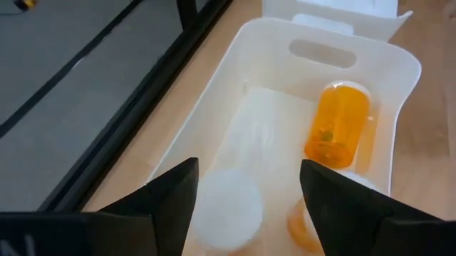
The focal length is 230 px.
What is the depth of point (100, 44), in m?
1.576
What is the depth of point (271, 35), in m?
0.203
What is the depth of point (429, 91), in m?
0.253
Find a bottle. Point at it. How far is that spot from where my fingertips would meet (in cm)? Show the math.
Where the fingertips would meet: at (251, 170), depth ~ 11.0 cm
Bottle: at (344, 104), depth ~ 19.4 cm
Forward = object depth - fingertip depth = 19.4 - 11.0 = 8.4 cm
Right of the fingertips ~ 8.6 cm
Down from the fingertips ~ -4.1 cm
Total distance = sqrt(forward**2 + right**2 + down**2) = sqrt(8.4**2 + 8.6**2 + (-4.1)**2) = 12.7 cm
